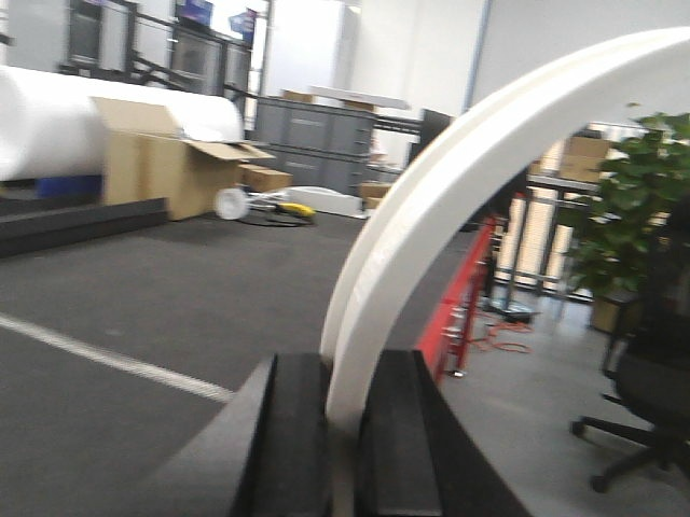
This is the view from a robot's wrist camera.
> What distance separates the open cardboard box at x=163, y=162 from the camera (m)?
1.561 meters.
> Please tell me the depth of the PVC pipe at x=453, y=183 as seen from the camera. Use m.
0.091 meters.
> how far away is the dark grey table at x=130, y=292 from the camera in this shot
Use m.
1.021 meters.
